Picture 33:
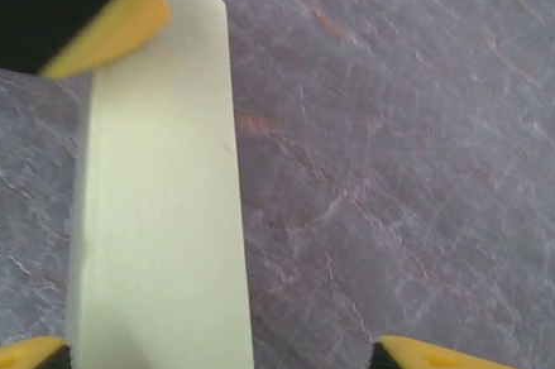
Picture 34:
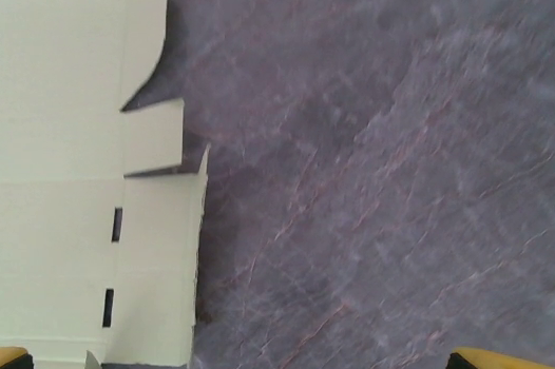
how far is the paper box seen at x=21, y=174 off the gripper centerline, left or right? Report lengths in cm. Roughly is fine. left by 13
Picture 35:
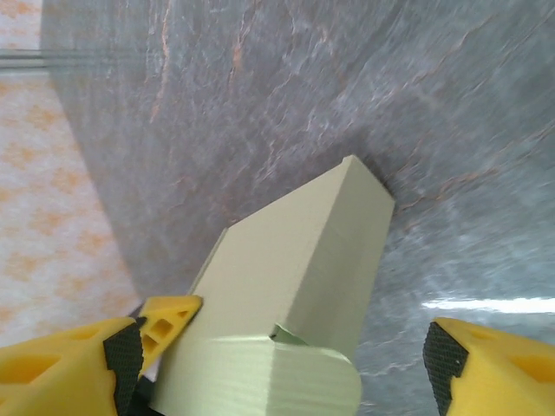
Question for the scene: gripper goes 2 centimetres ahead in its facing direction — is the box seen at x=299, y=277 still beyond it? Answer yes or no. Yes
